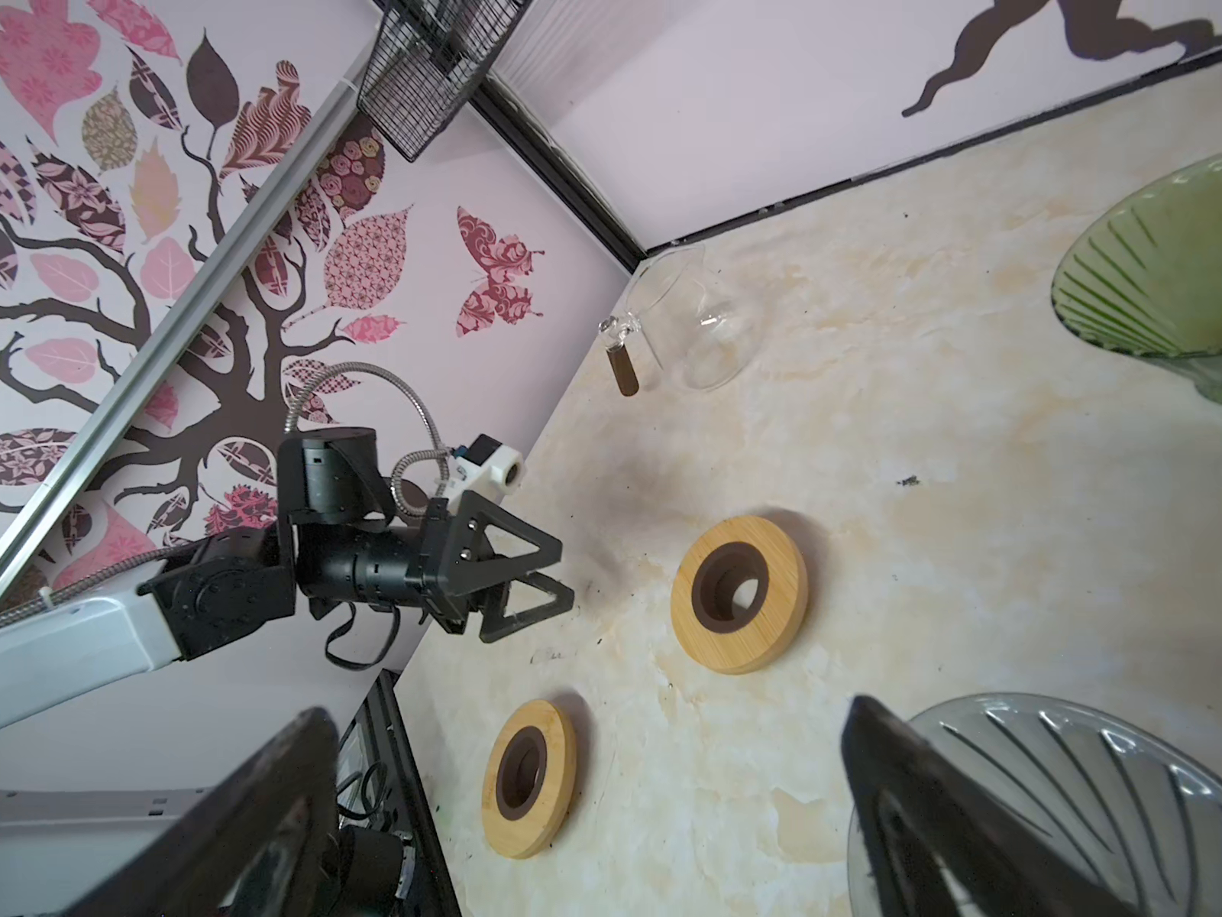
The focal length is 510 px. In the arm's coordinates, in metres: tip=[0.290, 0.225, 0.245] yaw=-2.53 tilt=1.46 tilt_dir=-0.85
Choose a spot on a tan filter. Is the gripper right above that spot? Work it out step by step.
Tan filter: at (733, 638)
Going straight down, the gripper lands: below the image
Gap right in the image: about -0.065 m
Gap up in the image: about 0.143 m
Image right, in the arm's axes = (cos(yaw), sin(yaw)) = (cos(-2.53), sin(-2.53)) = (-0.819, -0.574)
Image up, in the arm's axes = (-sin(yaw), cos(yaw)) = (0.574, -0.819)
Move = gap right * image right + gap up * image up = -0.065 * (-0.819, -0.574) + 0.143 * (0.574, -0.819) = (0.135, -0.080) m
Target = tip + move = (0.290, 0.225) + (0.135, -0.080) = (0.425, 0.145) m
Distance to move = sqrt(0.135^2 + (-0.080)^2) = 0.157 m
Lined up (within 0.02 m)? 0.157 >= 0.02, so no
